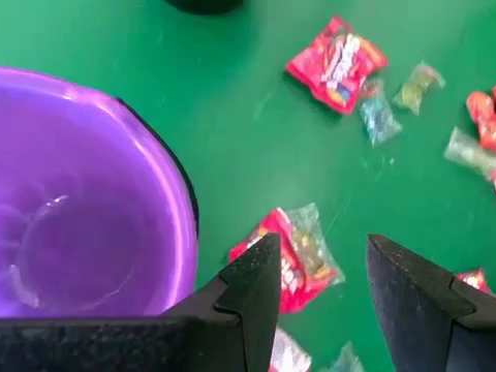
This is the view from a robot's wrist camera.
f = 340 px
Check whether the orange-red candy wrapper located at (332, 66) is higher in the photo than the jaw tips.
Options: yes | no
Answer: yes
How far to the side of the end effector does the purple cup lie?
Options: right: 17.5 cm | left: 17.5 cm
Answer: left: 17.5 cm
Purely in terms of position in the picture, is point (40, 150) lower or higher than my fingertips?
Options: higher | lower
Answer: higher
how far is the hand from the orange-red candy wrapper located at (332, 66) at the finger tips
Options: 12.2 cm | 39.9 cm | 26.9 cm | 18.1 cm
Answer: 26.9 cm
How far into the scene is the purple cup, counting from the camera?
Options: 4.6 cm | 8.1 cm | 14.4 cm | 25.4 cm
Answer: 25.4 cm
